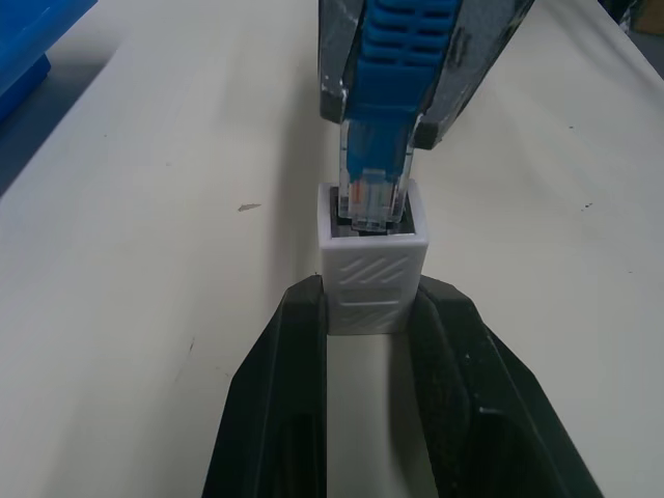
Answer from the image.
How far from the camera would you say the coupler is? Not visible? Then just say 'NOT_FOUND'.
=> 83 mm
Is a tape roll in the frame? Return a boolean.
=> False
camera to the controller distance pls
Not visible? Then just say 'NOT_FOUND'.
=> NOT_FOUND
